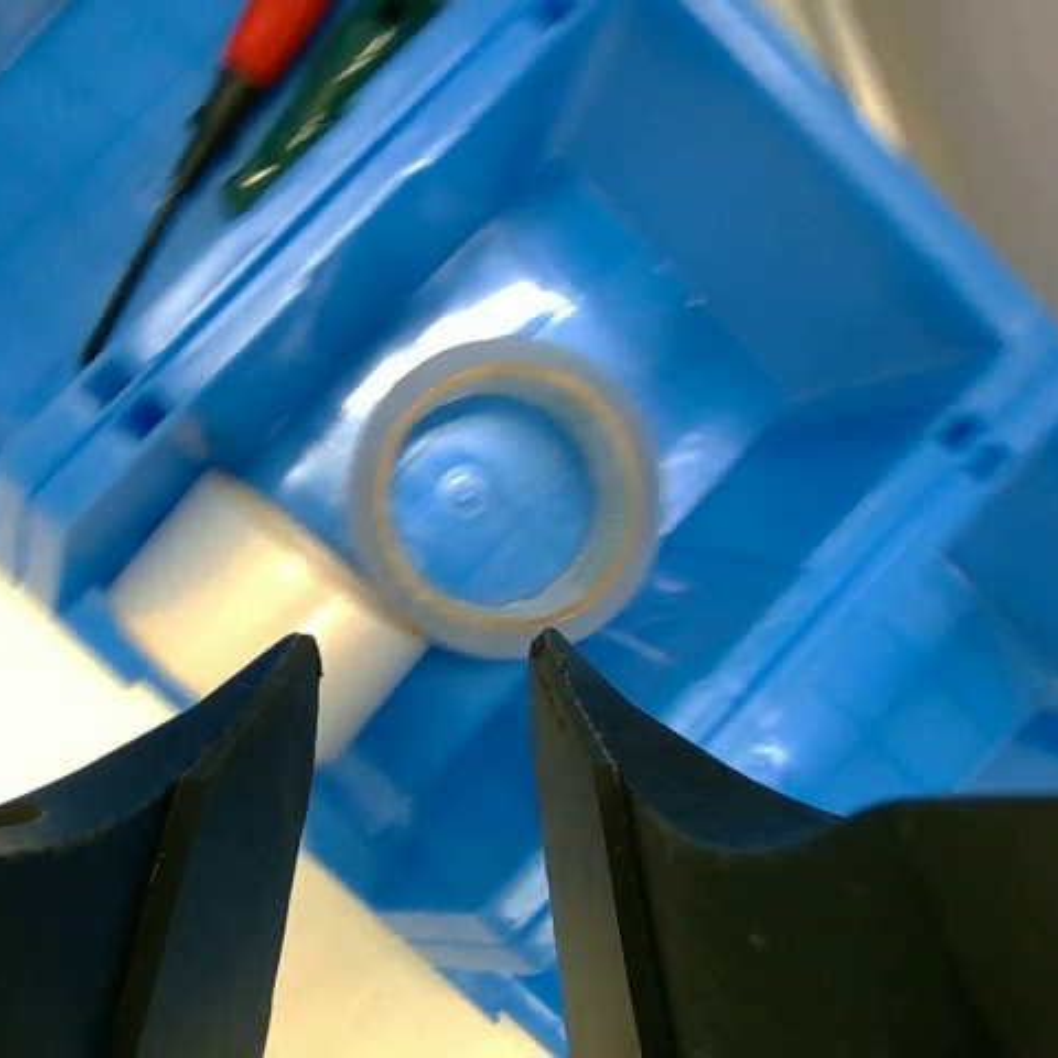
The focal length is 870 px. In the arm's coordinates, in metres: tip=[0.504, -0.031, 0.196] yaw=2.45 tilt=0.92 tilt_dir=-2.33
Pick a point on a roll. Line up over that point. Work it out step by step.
Roll: at (501, 499)
Where the gripper would land: (406, 617)
Error right in the picture ≈ 0.036 m
Error up in the picture ≈ 0.039 m
Picture right, in the arm's axes = (cos(yaw), sin(yaw)) = (cos(2.45), sin(2.45)) = (-0.770, 0.638)
Picture up, in the arm's axes = (-sin(yaw), cos(yaw)) = (-0.638, -0.770)
Move = error right × picture right + error up × picture up = 0.036 × (-0.770, 0.638) + 0.039 × (-0.638, -0.770) = (-0.053, -0.007) m
Goal = tip + move = (0.504, -0.031) + (-0.053, -0.007) = (0.451, -0.038) m
Length of the move = √((-0.053)² + (-0.007)²) = 0.053 m
Lined up already (within 0.02 m)? 0.053 ≥ 0.02, so no
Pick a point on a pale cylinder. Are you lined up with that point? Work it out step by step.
Pale cylinder: at (250, 596)
Where the gripper would land: (406, 617)
Error right in the picture ≈ -0.041 m
Error up in the picture ≈ 0.007 m
Picture right, in the arm's axes = (cos(yaw), sin(yaw)) = (cos(2.45), sin(2.45)) = (-0.770, 0.638)
Picture up, in the arm's axes = (-sin(yaw), cos(yaw)) = (-0.638, -0.770)
Move = error right × picture right + error up × picture up = -0.041 × (-0.770, 0.638) + 0.007 × (-0.638, -0.770) = (0.027, -0.032) m
Goal = tip + move = (0.504, -0.031) + (0.027, -0.032) = (0.531, -0.063) m
Length of the move = √(0.027² + (-0.032)²) = 0.042 m
Lined up (within 0.02 m)? 0.042 ≥ 0.02, so no
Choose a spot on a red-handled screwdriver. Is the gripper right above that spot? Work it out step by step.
Red-handled screwdriver: at (236, 67)
Where the gripper would land: (406, 617)
Error right in the picture ≈ -0.056 m
Error up in the picture ≈ 0.185 m
Picture right, in the arm's axes = (cos(yaw), sin(yaw)) = (cos(2.45), sin(2.45)) = (-0.770, 0.638)
Picture up, in the arm's axes = (-sin(yaw), cos(yaw)) = (-0.638, -0.770)
Move = error right × picture right + error up × picture up = -0.056 × (-0.770, 0.638) + 0.185 × (-0.638, -0.770) = (-0.075, -0.178) m
Goal = tip + move = (0.504, -0.031) + (-0.075, -0.178) = (0.429, -0.209) m
Length of the move = √((-0.075)² + (-0.178)²) = 0.193 m
Lined up (within 0.02 m)? 0.193 ≥ 0.02, so no
